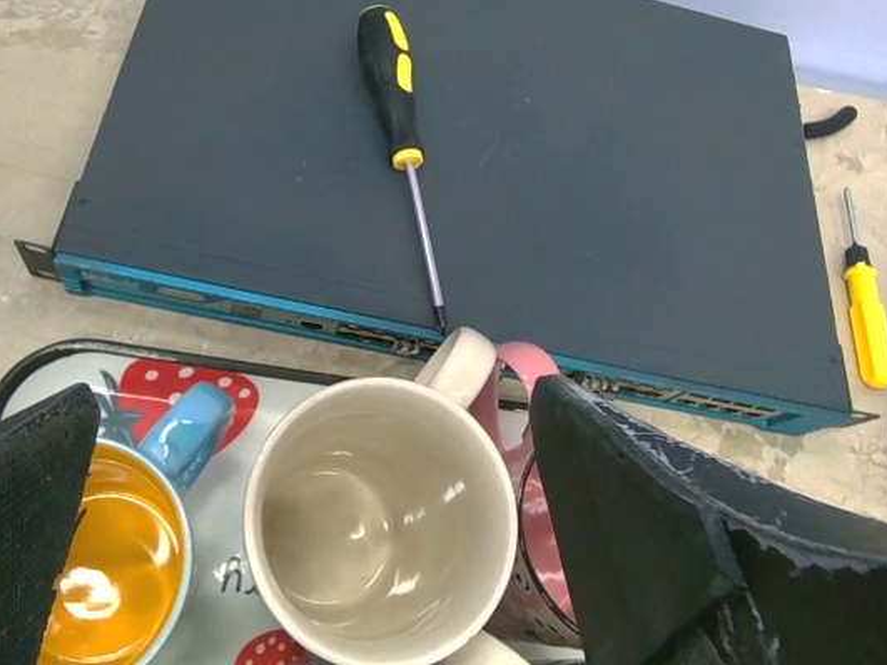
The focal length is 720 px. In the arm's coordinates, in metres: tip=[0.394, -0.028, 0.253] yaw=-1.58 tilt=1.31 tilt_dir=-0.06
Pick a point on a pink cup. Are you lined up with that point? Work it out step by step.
Pink cup: at (535, 615)
Going straight down, the gripper lands at: (274, 488)
Error right in the image ≈ 0.099 m
Error up in the image ≈ -0.038 m
Image right, in the arm's axes = (cos(yaw), sin(yaw)) = (cos(-1.58), sin(-1.58)) = (-0.009, -1.000)
Image up, in the arm's axes = (-sin(yaw), cos(yaw)) = (1.000, -0.009)
Move = error right × image right + error up × image up = 0.099 × (-0.009, -1.000) + (-0.038) × (1.000, -0.009) = (-0.039, -0.099) m
Goal = tip + move = (0.394, -0.028) + (-0.039, -0.099) = (0.355, -0.127) m
Distance to move = √((-0.039)² + (-0.099)²) = 0.106 m
Lined up (within 0.02 m)? 0.106 ≥ 0.02, so no
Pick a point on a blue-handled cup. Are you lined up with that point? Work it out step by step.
Blue-handled cup: at (122, 585)
Going straight down, the gripper lands at: (274, 488)
Error right in the image ≈ -0.048 m
Error up in the image ≈ -0.029 m
Image right, in the arm's axes = (cos(yaw), sin(yaw)) = (cos(-1.58), sin(-1.58)) = (-0.009, -1.000)
Image up, in the arm's axes = (-sin(yaw), cos(yaw)) = (1.000, -0.009)
Move = error right × image right + error up × image up = -0.048 × (-0.009, -1.000) + (-0.029) × (1.000, -0.009) = (-0.029, 0.048) m
Goal = tip + move = (0.394, -0.028) + (-0.029, 0.048) = (0.365, 0.020) m
Distance to move = √((-0.029)² + 0.048²) = 0.056 m
Lined up (within 0.02 m)? 0.056 ≥ 0.02, so no
